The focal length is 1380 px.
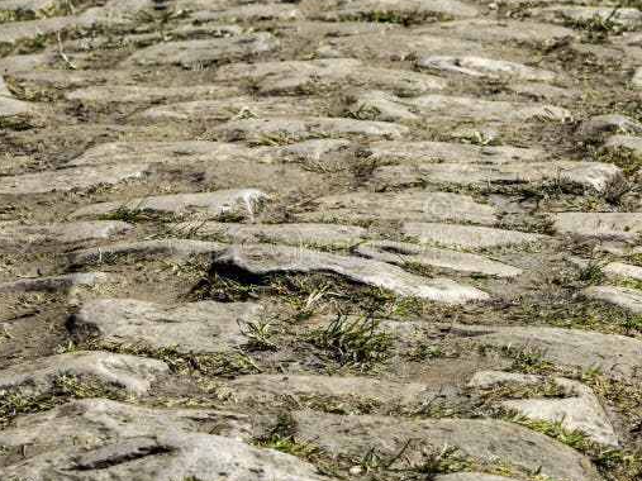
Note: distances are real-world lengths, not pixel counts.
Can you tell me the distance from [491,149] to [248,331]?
1.37 m

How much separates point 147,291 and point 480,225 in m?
0.91

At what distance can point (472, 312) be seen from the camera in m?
3.08

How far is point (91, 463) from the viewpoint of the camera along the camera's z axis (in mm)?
2348

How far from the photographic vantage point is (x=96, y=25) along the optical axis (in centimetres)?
531

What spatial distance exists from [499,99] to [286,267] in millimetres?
1563

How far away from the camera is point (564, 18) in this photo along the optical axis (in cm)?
520

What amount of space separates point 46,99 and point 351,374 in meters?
2.20

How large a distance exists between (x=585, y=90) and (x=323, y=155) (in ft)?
3.42

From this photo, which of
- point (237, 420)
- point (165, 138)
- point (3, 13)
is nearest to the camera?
point (237, 420)

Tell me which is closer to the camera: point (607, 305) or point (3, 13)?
point (607, 305)

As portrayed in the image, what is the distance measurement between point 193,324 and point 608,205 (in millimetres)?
1306

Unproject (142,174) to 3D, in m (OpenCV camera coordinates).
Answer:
(-0.50, -0.19, 3.89)

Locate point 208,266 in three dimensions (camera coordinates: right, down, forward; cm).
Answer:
(-26, 6, 322)

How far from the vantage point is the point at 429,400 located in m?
2.65

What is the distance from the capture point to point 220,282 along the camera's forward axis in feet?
10.3

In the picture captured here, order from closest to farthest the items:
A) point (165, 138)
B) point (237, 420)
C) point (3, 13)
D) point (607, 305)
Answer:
point (237, 420)
point (607, 305)
point (165, 138)
point (3, 13)

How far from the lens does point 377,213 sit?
3.59 metres

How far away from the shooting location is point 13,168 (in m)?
4.01

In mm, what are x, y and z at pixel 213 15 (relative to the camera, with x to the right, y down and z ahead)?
(-416, -868, 5345)

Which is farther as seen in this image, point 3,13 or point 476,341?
point 3,13

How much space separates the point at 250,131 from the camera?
13.7 ft

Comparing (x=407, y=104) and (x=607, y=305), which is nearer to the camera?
(x=607, y=305)
